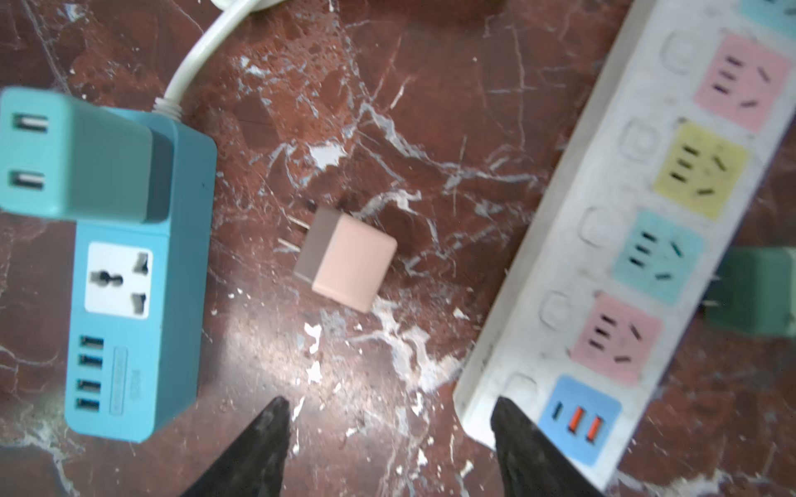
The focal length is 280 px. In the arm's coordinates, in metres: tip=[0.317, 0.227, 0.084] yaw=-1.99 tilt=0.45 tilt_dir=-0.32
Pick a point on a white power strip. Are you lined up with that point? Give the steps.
White power strip: pixel (689, 111)
Going straight down, the gripper lands at: (390, 336)
Error right in the picture ~ 0.141 m
Error up in the picture ~ 0.111 m
Picture right, in the arm's axes = (cos(yaw), sin(yaw)) = (cos(-1.99), sin(-1.99)) = (-0.407, -0.913)
Picture up, in the arm's axes = (-sin(yaw), cos(yaw)) = (0.913, -0.407)
Move = error right * picture right + error up * picture up = 0.141 * (-0.407, -0.913) + 0.111 * (0.913, -0.407) = (0.044, -0.174) m
Goal = tip + move = (0.317, 0.227) + (0.044, -0.174) = (0.361, 0.053) m
Distance to move = sqrt(0.044**2 + (-0.174)**2) = 0.179 m
Lined up (within 0.02 m)? 0.179 >= 0.02, so no
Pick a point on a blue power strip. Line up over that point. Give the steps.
Blue power strip: pixel (134, 356)
Going straight down, the gripper lands at: (390, 336)
Error right in the picture ~ -0.133 m
Error up in the picture ~ -0.002 m
Picture right, in the arm's axes = (cos(yaw), sin(yaw)) = (cos(-1.99), sin(-1.99)) = (-0.407, -0.913)
Picture up, in the arm's axes = (-sin(yaw), cos(yaw)) = (0.913, -0.407)
Move = error right * picture right + error up * picture up = -0.133 * (-0.407, -0.913) + (-0.002) * (0.913, -0.407) = (0.052, 0.122) m
Goal = tip + move = (0.317, 0.227) + (0.052, 0.122) = (0.369, 0.349) m
Distance to move = sqrt(0.052**2 + 0.122**2) = 0.133 m
Lined up already (within 0.02 m)? 0.133 >= 0.02, so no
